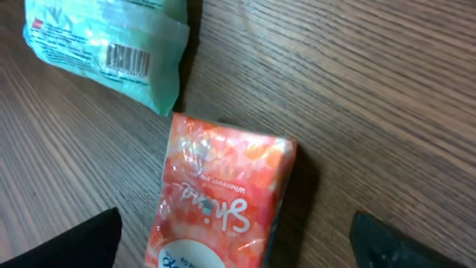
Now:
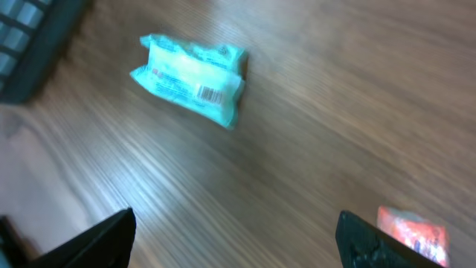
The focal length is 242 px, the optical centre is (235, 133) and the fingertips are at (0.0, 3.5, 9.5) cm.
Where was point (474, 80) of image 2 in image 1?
out of view
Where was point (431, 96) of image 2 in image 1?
out of view
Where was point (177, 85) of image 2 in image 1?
[73, 45]
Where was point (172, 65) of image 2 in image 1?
[61, 9]
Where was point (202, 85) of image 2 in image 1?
[112, 42]
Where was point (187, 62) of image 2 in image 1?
[85, 3]
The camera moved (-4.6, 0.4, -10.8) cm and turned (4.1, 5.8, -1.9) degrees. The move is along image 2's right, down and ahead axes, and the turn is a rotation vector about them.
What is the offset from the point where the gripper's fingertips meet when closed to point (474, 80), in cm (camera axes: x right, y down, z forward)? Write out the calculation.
Match in image 1: out of view, so can't triangulate
Estimated depth ≈ 19.2 cm
Right of the camera ≈ 19.2 cm
Down from the camera ≈ -4.3 cm
From the fingertips = (right, down, depth) - fingertips = (19.2, -4.3, 19.2) - (0.0, 3.5, 9.5) = (19.2, -7.8, 9.7) cm
Between the fingers? no
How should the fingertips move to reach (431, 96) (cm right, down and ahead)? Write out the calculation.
Match in image 1: out of view, so can't triangulate
Estimated depth ≈ 19.9 cm
Right of the camera ≈ 16.3 cm
Down from the camera ≈ -3.1 cm
From the fingertips = (right, down, depth) - fingertips = (16.3, -3.1, 19.9) - (0.0, 3.5, 9.5) = (16.3, -6.6, 10.4) cm
Between the fingers? no
